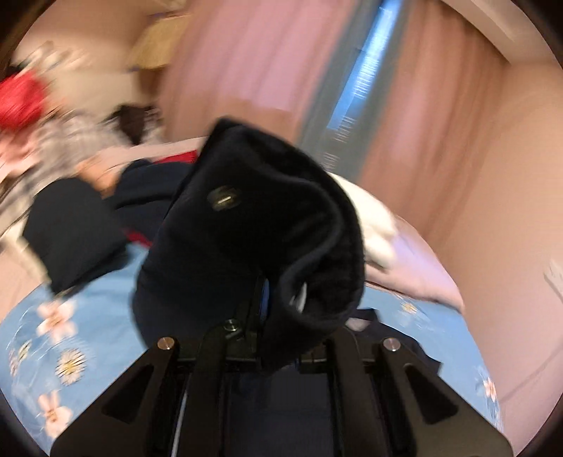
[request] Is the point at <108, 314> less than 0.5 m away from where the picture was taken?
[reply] yes
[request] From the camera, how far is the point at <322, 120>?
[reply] Somewhere near 102.0 cm.
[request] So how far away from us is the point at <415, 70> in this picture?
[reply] I'd estimate 79.8 cm.
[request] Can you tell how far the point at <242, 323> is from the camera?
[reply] Somewhere near 8.3 cm.
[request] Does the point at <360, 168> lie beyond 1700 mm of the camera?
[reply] no
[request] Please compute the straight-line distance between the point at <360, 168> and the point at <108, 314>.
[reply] It's about 124.5 cm.
